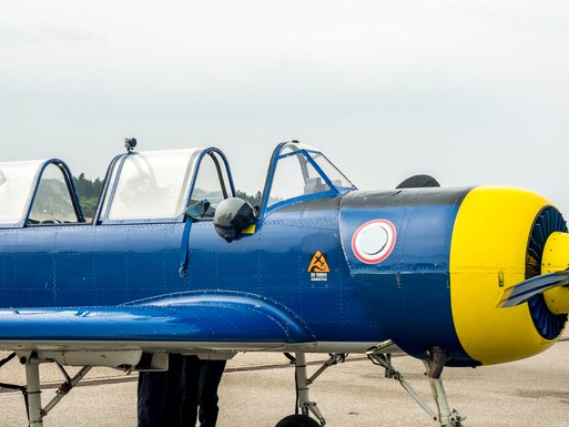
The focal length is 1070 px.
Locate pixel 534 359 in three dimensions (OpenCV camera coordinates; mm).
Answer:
(4456, 2614, 19137)

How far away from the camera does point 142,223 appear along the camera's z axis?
8.80 meters

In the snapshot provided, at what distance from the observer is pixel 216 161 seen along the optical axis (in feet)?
31.2

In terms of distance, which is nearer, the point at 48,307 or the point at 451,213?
the point at 451,213

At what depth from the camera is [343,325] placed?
7.96m

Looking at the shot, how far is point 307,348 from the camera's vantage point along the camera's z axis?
824 centimetres

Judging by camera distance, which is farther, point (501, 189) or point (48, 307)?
point (48, 307)

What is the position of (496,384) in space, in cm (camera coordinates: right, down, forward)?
(307, 247, 1552)

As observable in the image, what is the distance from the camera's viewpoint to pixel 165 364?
8.74 m

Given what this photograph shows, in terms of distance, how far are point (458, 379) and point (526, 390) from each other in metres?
1.40

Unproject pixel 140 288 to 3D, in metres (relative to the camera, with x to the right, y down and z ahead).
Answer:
(-1.17, 0.61, 8.69)

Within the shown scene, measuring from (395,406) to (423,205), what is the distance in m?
6.00

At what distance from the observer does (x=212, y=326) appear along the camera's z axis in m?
7.94

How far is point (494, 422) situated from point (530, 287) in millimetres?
5108

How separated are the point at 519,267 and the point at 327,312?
4.85 ft

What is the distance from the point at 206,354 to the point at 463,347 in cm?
237

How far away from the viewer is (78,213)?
33.4 feet

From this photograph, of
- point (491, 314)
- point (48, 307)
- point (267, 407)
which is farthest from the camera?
point (267, 407)

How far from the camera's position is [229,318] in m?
8.02

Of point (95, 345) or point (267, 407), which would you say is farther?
point (267, 407)

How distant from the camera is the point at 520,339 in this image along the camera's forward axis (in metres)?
7.50

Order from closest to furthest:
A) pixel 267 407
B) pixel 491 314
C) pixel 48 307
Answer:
pixel 491 314 < pixel 48 307 < pixel 267 407

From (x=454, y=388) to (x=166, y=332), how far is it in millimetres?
7860
